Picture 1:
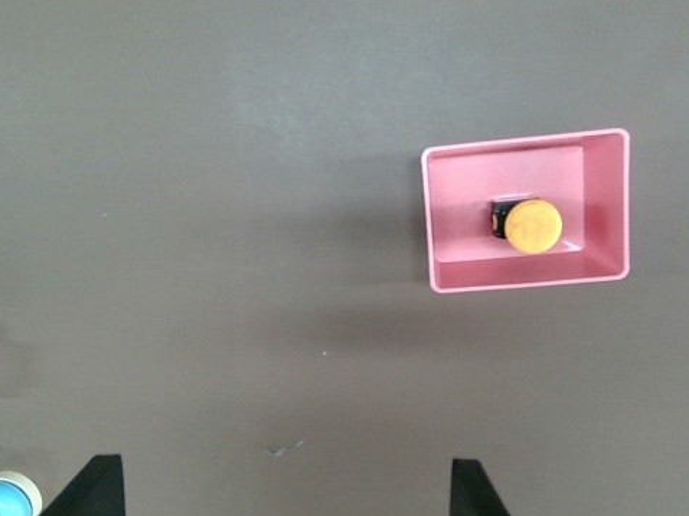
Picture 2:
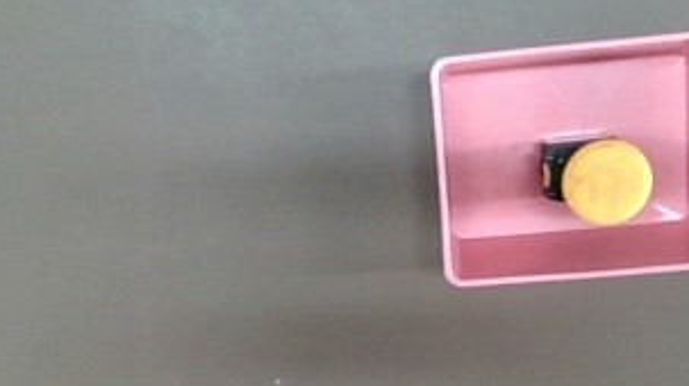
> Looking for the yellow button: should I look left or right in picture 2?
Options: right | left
right
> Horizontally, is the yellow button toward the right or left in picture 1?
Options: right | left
right
